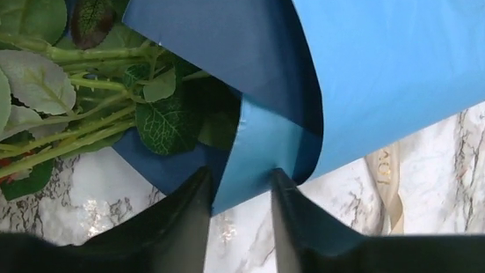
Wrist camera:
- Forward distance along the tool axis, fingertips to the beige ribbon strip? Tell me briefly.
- 0.063 m in the pointing direction.
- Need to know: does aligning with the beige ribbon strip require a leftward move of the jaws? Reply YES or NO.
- NO
